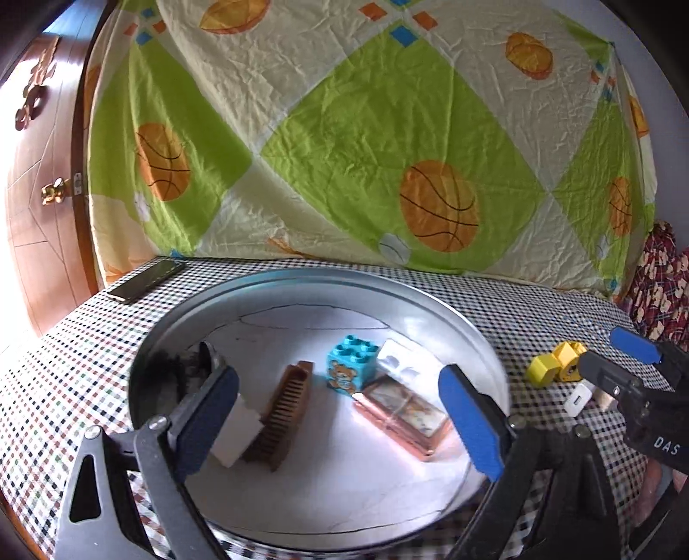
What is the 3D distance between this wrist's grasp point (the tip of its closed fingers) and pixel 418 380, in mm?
82

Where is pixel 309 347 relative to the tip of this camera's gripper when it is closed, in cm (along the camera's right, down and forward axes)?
(-2.7, 1.9, 13.2)

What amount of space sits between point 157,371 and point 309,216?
0.350 meters

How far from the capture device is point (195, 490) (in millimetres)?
114

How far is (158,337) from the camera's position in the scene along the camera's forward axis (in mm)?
176

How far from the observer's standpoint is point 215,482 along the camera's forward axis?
12.5cm

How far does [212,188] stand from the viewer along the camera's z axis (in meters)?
0.407

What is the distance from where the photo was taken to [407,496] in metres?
0.128

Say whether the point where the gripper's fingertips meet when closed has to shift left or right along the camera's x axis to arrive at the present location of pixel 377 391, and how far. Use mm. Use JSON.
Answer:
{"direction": "right", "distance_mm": 31}

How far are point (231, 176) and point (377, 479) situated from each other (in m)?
0.470

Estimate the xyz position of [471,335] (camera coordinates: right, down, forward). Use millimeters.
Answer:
(113, 34, 199)

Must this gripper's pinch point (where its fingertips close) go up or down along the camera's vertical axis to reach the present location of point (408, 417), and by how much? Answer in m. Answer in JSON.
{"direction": "down", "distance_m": 0.053}

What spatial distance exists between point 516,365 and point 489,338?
5.7 centimetres

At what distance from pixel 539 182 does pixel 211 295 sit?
567 millimetres

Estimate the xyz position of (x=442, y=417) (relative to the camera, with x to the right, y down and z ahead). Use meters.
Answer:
(0.077, 0.089, 0.167)

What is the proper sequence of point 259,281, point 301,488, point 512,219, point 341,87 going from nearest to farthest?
point 301,488 < point 259,281 < point 341,87 < point 512,219

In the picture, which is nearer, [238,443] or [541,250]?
[238,443]

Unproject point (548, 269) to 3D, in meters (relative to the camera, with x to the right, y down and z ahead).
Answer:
(0.464, -0.055, 0.439)

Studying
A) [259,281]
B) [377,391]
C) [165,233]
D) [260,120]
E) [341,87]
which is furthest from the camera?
[165,233]

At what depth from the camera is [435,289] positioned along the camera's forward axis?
416 mm

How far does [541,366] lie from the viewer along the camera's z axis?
21.1 centimetres

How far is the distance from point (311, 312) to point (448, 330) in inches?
6.03

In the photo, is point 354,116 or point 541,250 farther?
point 541,250

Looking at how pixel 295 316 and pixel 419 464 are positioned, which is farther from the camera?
pixel 295 316

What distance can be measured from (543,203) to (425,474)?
20.20 inches

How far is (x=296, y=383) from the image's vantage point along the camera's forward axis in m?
0.201

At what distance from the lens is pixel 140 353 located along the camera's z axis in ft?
0.476
